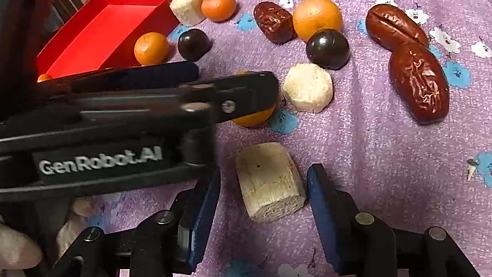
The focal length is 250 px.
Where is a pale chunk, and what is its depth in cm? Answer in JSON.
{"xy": [269, 181], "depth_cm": 11.0}
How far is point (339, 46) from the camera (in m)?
0.152
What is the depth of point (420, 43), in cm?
13.8
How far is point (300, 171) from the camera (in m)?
0.131
